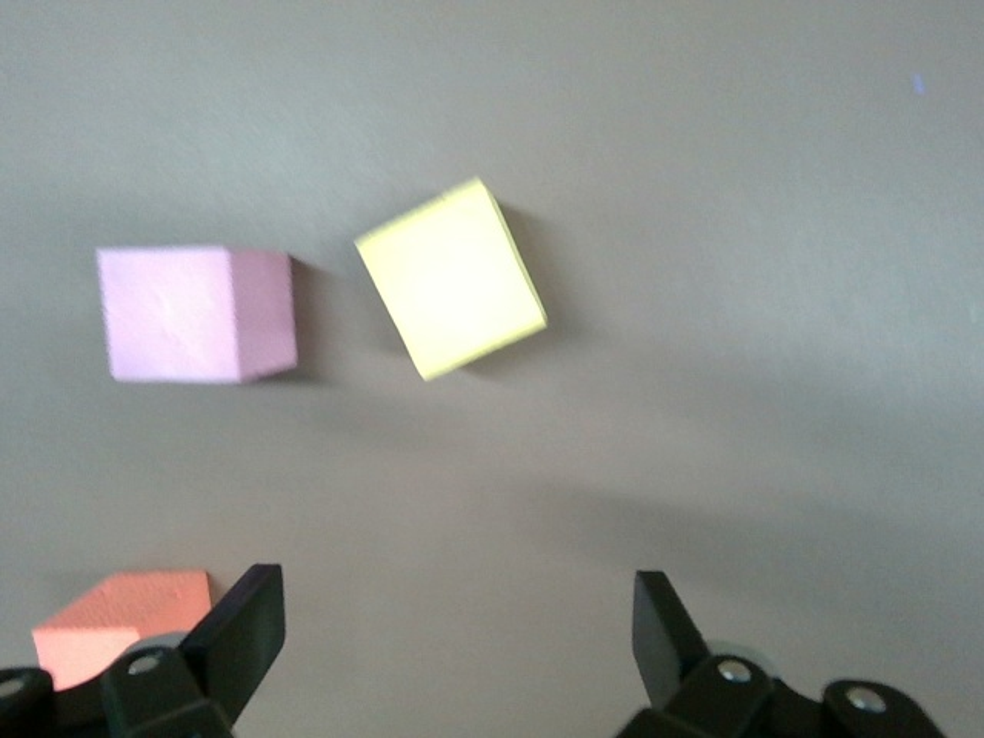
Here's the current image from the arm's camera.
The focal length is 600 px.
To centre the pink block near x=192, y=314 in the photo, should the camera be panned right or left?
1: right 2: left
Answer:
2
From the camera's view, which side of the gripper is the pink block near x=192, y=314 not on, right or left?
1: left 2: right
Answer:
2
